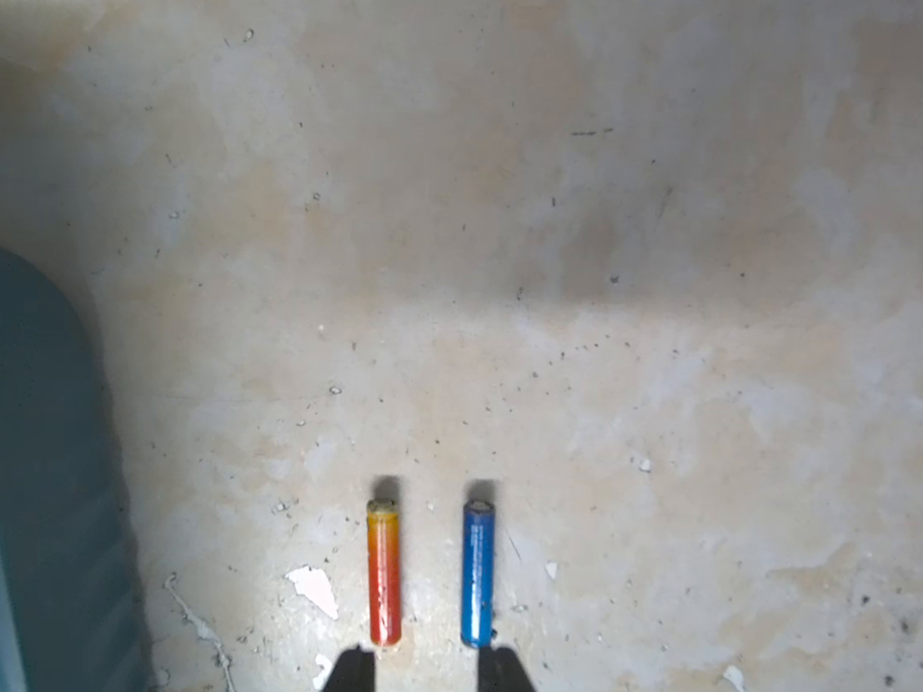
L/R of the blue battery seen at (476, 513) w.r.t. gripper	Right
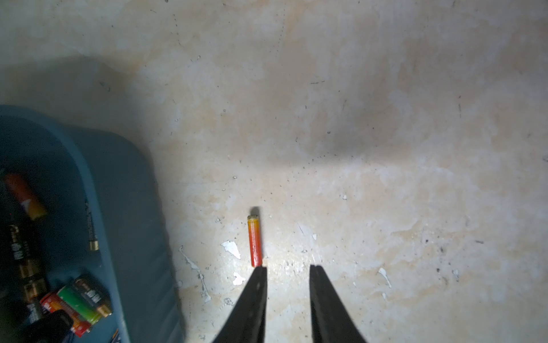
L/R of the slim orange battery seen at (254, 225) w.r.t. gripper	Left
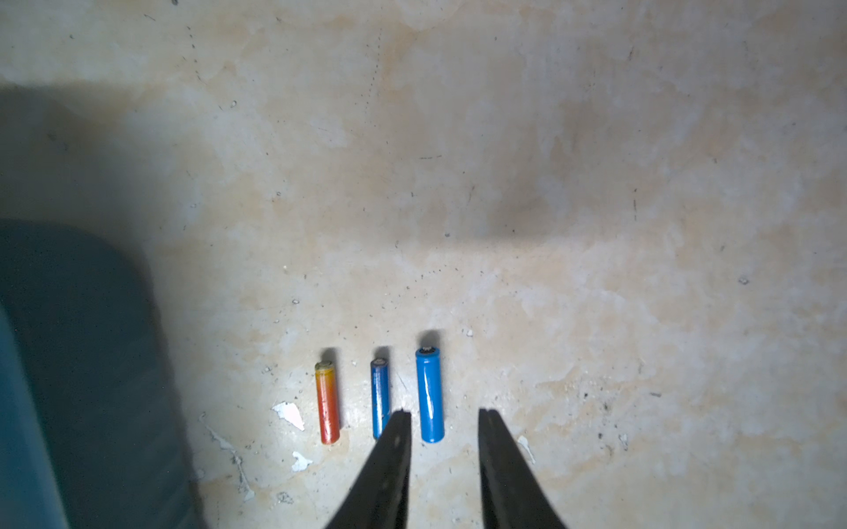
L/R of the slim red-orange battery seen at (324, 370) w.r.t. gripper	Left
